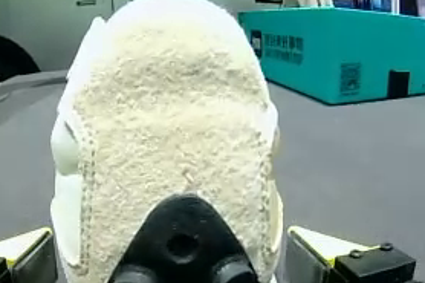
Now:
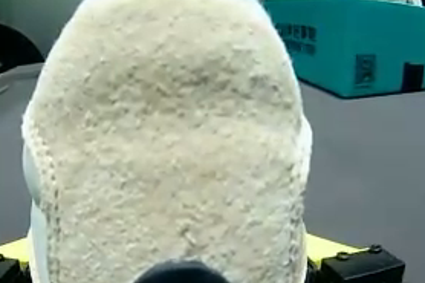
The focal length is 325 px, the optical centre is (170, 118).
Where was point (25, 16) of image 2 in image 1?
[21, 26]
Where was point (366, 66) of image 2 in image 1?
[351, 74]
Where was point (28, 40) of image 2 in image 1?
[23, 50]
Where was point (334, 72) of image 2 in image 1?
[320, 80]
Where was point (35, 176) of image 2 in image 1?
moved
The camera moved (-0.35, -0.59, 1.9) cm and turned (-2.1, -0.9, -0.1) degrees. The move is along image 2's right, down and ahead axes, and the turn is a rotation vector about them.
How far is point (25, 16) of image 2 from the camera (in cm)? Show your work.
Match in image 1: (21, 26)
Lens distortion: too large to triangulate
Depth ~ 229.8 cm
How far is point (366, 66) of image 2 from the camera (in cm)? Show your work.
Match in image 1: (351, 74)
Lens distortion: too large to triangulate
Depth ~ 38.6 cm
